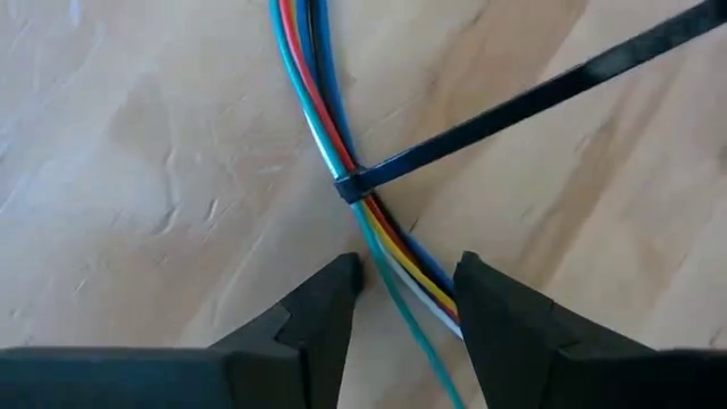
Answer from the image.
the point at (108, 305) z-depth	76 mm
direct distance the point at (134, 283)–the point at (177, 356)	52 mm
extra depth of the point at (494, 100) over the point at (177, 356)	52 mm
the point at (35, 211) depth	74 mm
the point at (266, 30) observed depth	74 mm
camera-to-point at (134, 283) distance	76 mm
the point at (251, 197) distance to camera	78 mm
